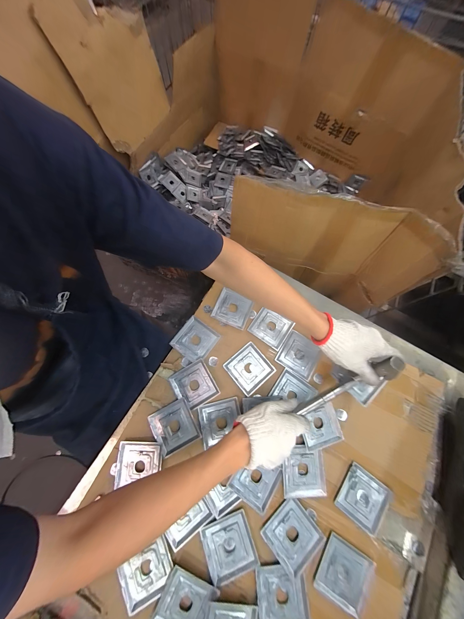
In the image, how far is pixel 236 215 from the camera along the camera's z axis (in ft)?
1.899

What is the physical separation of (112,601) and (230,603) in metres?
0.206

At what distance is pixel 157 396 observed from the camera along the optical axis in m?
0.439

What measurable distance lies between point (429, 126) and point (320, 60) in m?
0.514

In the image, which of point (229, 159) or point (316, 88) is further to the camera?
point (229, 159)

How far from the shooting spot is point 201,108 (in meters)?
1.247

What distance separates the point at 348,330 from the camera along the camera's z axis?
344 mm

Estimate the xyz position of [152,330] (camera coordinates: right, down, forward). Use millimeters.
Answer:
(-207, 55, 507)

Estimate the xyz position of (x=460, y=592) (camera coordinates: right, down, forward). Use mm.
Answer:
(408, 505, 348)

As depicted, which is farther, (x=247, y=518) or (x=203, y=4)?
(x=203, y=4)

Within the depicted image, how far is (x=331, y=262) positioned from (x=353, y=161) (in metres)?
0.801

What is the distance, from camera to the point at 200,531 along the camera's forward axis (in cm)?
36.5

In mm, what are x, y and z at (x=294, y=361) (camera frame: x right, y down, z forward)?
(151, 126, 469)

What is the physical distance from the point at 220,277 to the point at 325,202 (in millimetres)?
342

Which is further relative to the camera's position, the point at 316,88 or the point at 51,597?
the point at 316,88

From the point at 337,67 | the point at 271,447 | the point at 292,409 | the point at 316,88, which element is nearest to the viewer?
the point at 271,447

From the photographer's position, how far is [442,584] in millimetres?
353

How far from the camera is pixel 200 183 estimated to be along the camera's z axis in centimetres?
114.2

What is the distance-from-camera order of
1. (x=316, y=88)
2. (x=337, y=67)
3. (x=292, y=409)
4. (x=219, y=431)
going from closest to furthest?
1. (x=292, y=409)
2. (x=219, y=431)
3. (x=337, y=67)
4. (x=316, y=88)

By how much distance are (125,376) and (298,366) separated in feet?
1.349

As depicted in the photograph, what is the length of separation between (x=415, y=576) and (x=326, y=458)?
24.4 centimetres

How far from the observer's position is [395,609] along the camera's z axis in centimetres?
35.8

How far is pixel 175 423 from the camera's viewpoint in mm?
421
